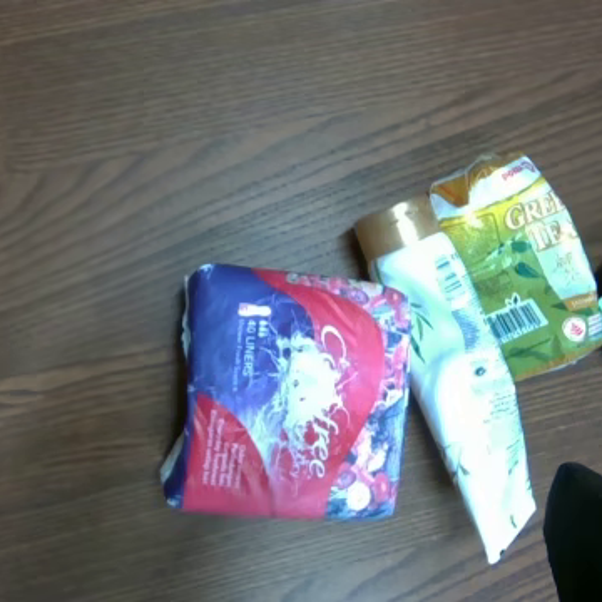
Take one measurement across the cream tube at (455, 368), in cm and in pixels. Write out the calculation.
Actual size ≈ 20.2 cm
Edge pixels: (389, 209), (521, 525)
Size in the image = √((521 − 389)² + (525 − 209)²) = 342 px
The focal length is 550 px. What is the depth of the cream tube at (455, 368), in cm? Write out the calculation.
Depth = focal length × actual size ÷ size in the image = 550 × 20.2 ÷ 342 = 32.5 cm
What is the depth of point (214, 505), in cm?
28.2
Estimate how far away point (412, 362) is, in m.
0.323
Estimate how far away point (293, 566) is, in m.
0.333
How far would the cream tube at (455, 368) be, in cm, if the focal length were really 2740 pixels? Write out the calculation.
Depth = focal length × actual size ÷ size in the image = 2740 × 20.2 ÷ 342 = 161.8 cm
